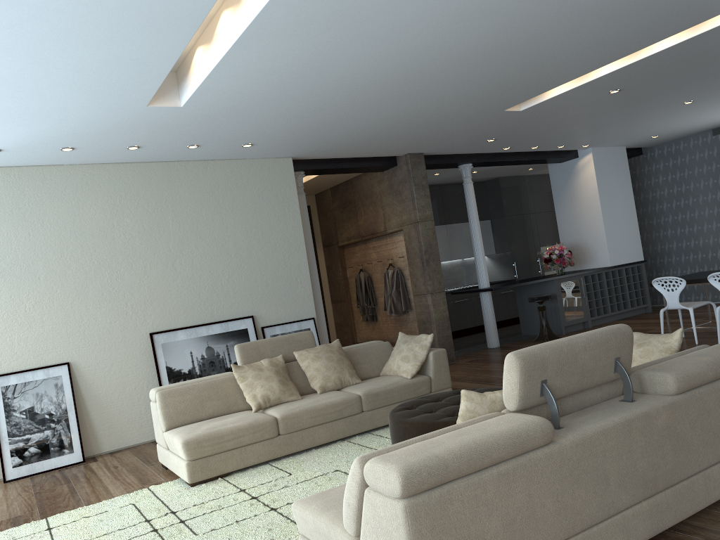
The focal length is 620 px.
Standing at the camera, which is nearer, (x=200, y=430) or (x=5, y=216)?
(x=200, y=430)

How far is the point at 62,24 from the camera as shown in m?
3.45

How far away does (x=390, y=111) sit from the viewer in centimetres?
632

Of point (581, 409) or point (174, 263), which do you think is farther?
point (174, 263)

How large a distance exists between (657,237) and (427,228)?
5604 mm

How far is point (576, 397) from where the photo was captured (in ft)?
9.59

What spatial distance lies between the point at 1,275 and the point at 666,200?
35.3 ft

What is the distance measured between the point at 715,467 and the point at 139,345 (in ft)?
17.9

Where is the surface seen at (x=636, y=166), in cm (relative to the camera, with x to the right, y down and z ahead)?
(531, -199, 1197)

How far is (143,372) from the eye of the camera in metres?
6.63

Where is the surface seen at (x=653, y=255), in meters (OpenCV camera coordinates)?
(5.61, -0.28, 11.91)

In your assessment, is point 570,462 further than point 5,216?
No

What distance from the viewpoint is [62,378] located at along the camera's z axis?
6198 mm

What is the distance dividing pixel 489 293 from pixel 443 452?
7698 mm

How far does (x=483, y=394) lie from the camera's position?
279 centimetres

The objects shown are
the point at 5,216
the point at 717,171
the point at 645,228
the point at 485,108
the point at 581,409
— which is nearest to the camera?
the point at 581,409

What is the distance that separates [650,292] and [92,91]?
1081cm

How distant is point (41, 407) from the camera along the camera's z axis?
605 cm

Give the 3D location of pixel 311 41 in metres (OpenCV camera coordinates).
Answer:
(-0.33, -1.55, 4.21)

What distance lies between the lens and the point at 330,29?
13.4 feet

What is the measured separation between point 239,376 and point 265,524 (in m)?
1.91

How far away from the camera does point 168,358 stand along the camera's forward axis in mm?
6704

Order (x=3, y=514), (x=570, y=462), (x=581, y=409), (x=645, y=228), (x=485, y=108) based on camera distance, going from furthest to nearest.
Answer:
(x=645, y=228) > (x=485, y=108) > (x=3, y=514) > (x=581, y=409) > (x=570, y=462)
